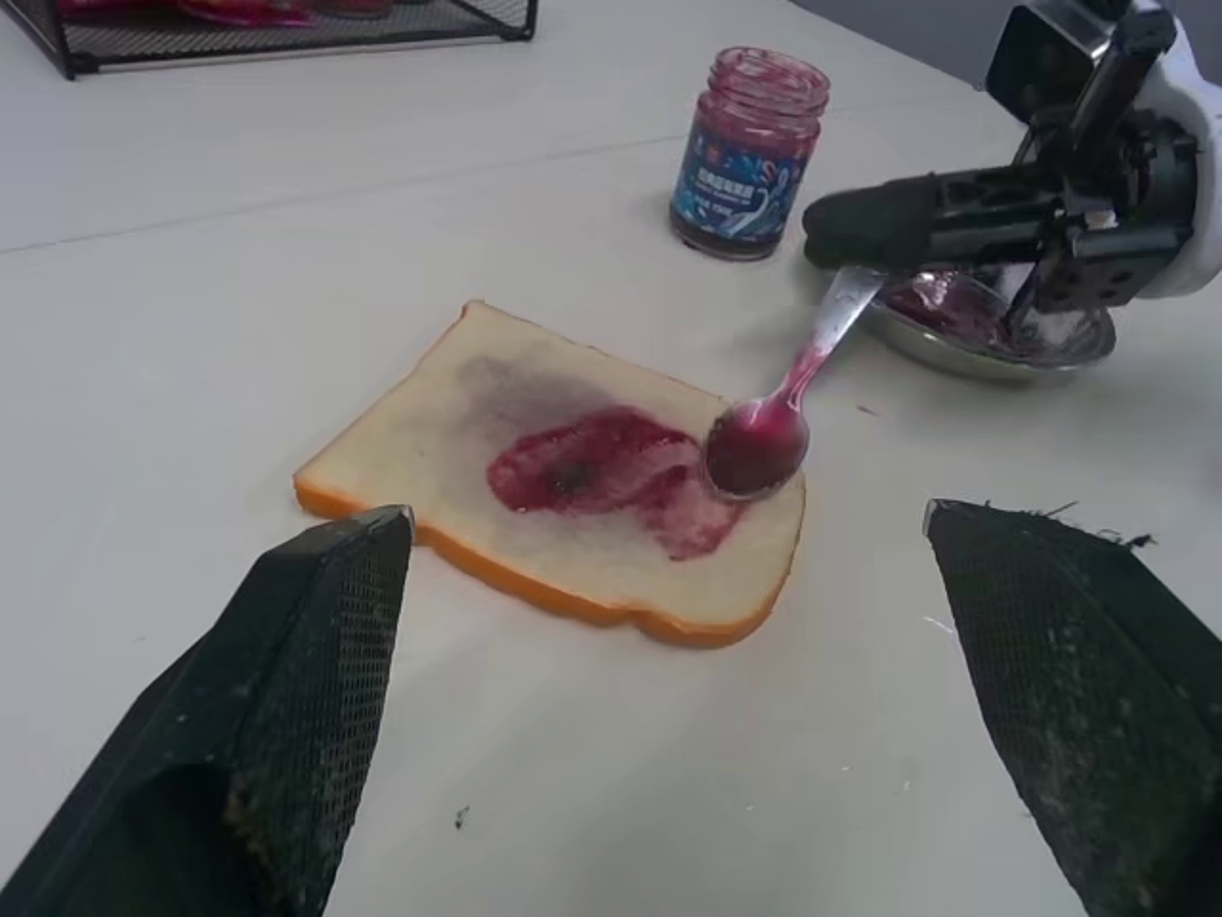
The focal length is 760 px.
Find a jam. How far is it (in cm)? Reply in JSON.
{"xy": [602, 467], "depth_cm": 22.6}
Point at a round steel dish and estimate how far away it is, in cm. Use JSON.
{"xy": [993, 323], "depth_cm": 33.1}
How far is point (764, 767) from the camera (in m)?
0.177
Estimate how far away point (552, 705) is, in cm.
17.9
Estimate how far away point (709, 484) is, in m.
0.228
